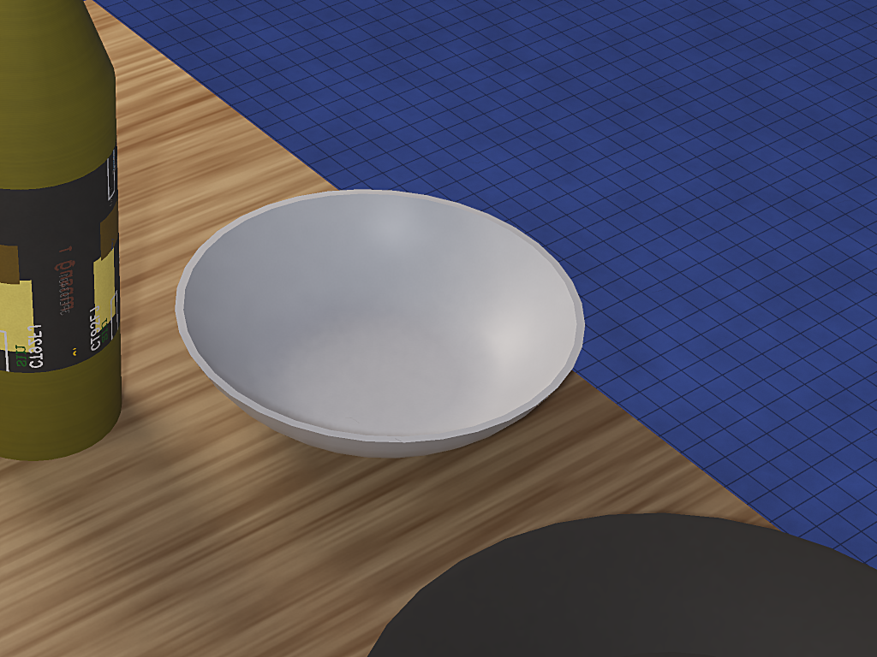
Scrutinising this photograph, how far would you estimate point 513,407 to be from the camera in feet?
2.47

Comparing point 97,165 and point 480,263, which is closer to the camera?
point 97,165

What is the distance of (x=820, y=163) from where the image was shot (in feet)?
7.85

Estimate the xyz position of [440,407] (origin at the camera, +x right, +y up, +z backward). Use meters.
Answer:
(0.001, -0.029, -0.769)

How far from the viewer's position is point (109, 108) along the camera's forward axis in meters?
0.67

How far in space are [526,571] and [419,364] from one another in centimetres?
12.5

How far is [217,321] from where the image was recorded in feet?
2.54

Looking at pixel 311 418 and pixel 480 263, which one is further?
pixel 480 263

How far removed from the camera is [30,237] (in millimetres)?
676

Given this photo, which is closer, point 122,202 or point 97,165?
point 97,165

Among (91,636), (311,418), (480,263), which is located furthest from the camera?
(480,263)

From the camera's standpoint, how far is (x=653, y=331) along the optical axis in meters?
2.13

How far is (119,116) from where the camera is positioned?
0.91 m

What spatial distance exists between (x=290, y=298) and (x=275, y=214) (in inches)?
1.28

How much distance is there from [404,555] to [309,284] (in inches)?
5.46

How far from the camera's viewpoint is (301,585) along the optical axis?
0.70 m

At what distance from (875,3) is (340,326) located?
2.03 m

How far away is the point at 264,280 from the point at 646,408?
126.5 centimetres

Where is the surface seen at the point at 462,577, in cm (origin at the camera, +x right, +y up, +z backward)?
(0.8, -8.0, -67.8)

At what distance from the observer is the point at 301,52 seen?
8.187ft

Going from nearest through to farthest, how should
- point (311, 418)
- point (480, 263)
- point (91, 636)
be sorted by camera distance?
point (91, 636) < point (311, 418) < point (480, 263)

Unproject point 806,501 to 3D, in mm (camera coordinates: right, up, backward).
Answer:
(339, -160, -1945)

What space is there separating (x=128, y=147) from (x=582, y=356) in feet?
4.04
